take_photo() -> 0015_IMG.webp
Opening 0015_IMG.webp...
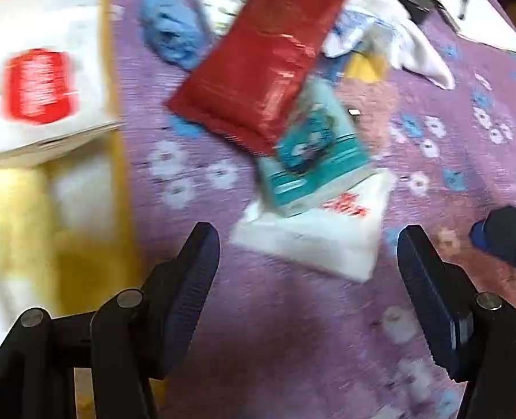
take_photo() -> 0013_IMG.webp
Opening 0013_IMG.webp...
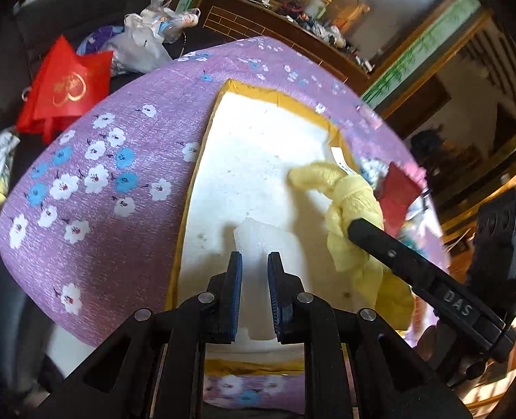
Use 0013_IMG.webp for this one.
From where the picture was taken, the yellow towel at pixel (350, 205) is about 5.9 inches away.
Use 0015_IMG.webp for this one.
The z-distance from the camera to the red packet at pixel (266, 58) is 8.1 inches.
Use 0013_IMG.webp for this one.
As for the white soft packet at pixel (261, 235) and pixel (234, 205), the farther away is pixel (234, 205).
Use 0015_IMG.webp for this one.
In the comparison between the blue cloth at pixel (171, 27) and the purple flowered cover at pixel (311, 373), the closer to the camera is the purple flowered cover.
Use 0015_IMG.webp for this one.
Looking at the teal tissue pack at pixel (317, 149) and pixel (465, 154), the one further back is pixel (465, 154).
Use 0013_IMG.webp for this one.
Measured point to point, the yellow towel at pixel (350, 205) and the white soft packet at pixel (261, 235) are 2.9 inches apart.
